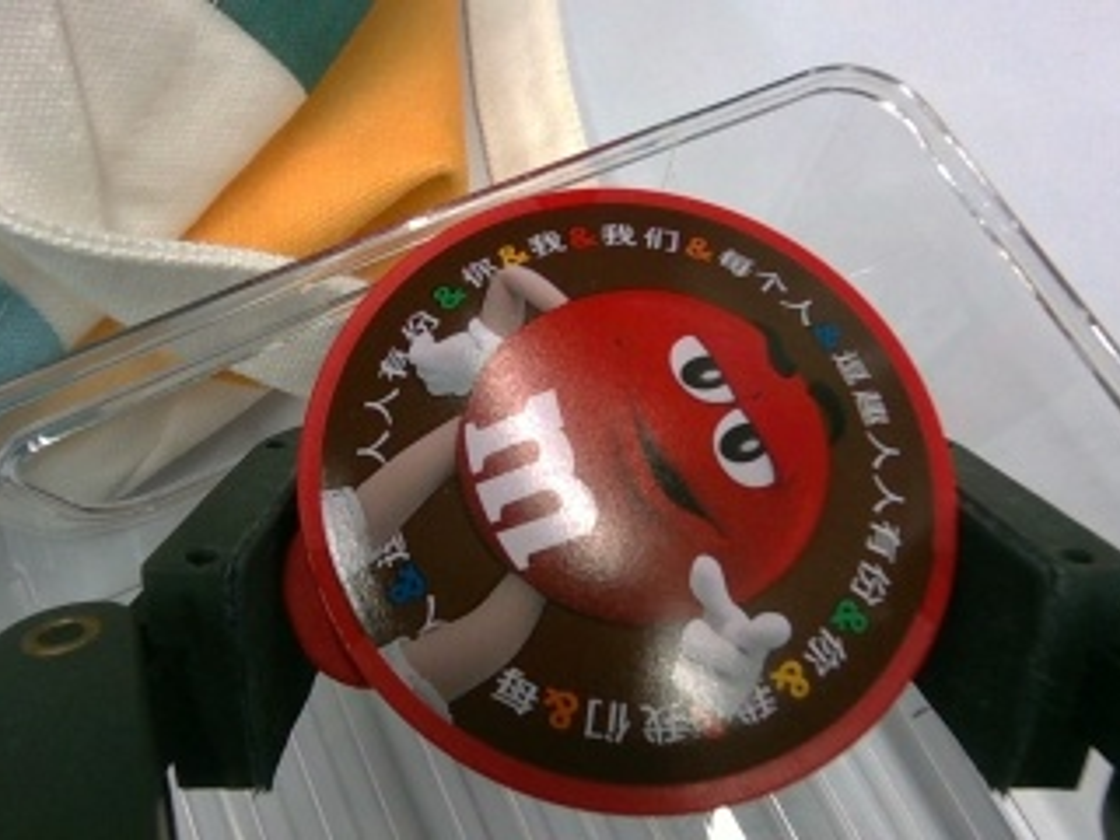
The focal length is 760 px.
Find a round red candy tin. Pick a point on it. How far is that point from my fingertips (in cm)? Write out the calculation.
Where the fingertips would meet: pixel (594, 463), depth ≈ 11.2 cm
Round red candy tin: pixel (722, 393), depth ≈ 7.9 cm
Forward = object depth - fingertip depth = 7.9 - 11.2 = -3.3 cm
Right of the fingertips ≈ 1.1 cm
Down from the fingertips ≈ -0.9 cm
Total distance = √(forward² + right² + down²) = √((-3.3)² + 1.1² + (-0.9)²) = 3.6 cm
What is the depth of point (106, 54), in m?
0.10
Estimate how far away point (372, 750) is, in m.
0.13
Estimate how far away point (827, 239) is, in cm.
17.6
